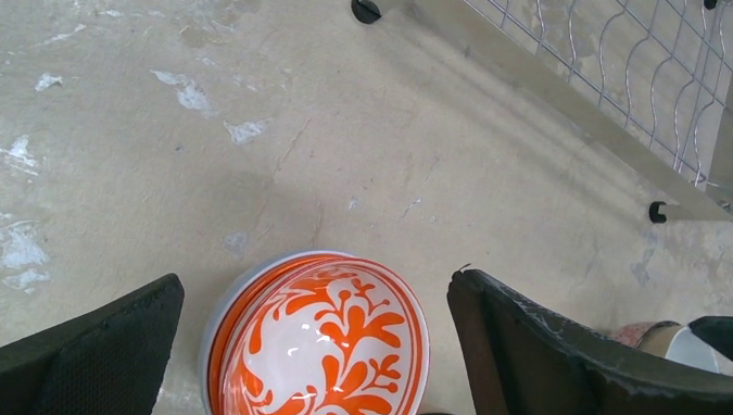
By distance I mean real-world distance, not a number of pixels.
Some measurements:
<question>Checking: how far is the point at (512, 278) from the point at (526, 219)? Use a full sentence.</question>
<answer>A straight line from the point at (512, 278) to the point at (526, 219) would be 5.2 centimetres long.</answer>
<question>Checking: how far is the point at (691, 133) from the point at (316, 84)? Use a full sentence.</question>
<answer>A straight line from the point at (691, 133) to the point at (316, 84) would be 45.2 centimetres long.</answer>
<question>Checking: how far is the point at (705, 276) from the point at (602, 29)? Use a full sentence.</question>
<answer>A straight line from the point at (705, 276) to the point at (602, 29) would be 31.3 centimetres long.</answer>
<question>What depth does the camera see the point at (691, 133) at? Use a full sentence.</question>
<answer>The distance between the lens and the point at (691, 133) is 52.8 centimetres.</answer>
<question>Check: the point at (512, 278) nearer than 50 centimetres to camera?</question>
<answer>yes</answer>
